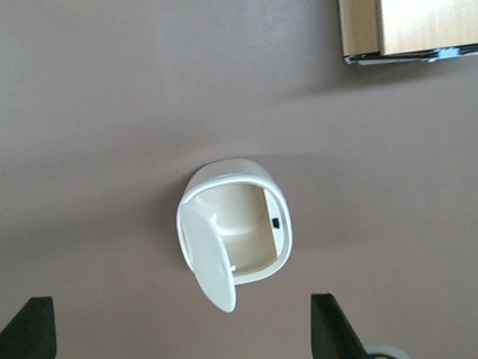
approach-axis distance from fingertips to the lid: 347 millimeters
